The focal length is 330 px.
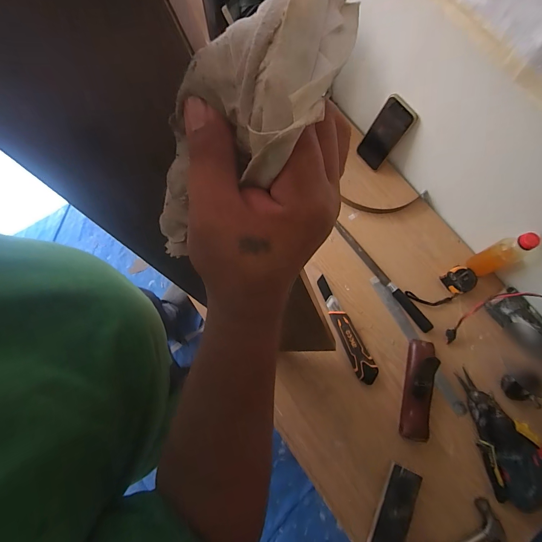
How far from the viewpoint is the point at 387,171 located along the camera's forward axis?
0.828m

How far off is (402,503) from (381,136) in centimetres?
76.8

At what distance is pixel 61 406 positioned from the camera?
0.215m

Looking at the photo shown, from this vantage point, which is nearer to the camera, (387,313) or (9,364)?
(9,364)

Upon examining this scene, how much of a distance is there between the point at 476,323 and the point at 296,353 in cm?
41.3

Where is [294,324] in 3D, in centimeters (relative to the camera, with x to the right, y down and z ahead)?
(4.7, 10.5, 64.5)

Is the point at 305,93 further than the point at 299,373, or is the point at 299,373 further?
the point at 299,373

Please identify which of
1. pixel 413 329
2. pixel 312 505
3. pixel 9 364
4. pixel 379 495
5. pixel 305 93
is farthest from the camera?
pixel 312 505

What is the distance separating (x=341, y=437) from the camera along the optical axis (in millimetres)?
643

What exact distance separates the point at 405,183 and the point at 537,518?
0.738 meters

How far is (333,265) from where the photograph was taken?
75.5cm

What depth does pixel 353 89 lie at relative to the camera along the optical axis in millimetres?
810

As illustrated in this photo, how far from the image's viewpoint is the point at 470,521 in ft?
2.005

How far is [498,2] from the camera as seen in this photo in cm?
45.5

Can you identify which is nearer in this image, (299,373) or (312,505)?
(299,373)

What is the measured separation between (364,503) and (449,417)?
0.240 meters

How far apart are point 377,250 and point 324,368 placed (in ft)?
1.002

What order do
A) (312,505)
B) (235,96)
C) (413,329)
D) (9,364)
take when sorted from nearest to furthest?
(235,96) < (9,364) < (413,329) < (312,505)

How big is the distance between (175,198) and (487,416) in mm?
744

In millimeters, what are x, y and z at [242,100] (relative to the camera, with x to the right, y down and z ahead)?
(-13, -75, 144)

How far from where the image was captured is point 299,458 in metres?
0.644

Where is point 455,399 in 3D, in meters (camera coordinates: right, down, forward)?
(0.384, 0.267, 0.680)

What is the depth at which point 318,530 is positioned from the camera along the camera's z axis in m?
1.121
